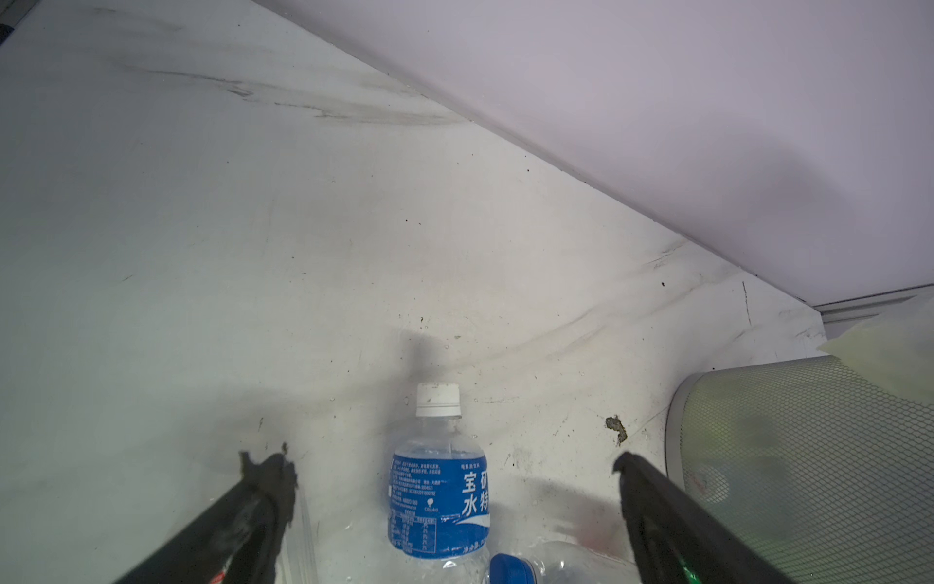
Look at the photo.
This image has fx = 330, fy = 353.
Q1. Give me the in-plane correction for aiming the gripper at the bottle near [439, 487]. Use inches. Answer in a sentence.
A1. Aiming the tool tip at the bottle near [439, 487] without moving forward requires 0 in to the left and 4 in down.

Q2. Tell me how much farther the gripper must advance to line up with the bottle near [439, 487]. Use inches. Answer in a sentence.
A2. Only counting the approach direction, the bottle near [439, 487] is forward of the fingertip plane by 2 in.

